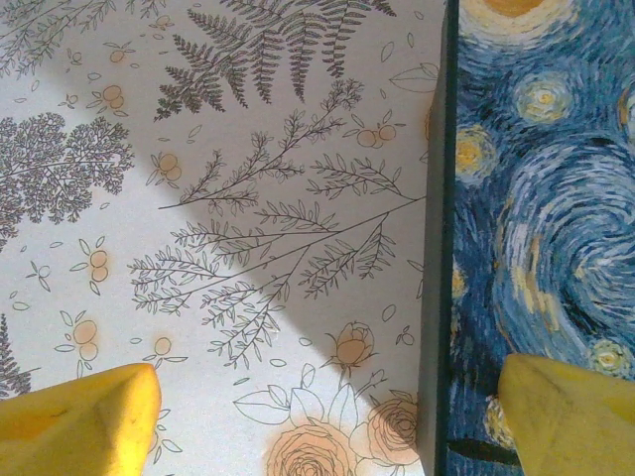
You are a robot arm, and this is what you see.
nearest to cam (the spot at (411, 74)|the spot at (385, 387)) ... The spot at (385, 387).
est. distance the spot at (81, 348) to the spot at (308, 453) ... 122 millimeters.
less depth (the spot at (308, 453) vs the spot at (81, 348)) ... The spot at (308, 453).
the spot at (225, 416) depth estimate ... 174 millimeters.
distance camera to the spot at (132, 240) ... 199 millimeters.
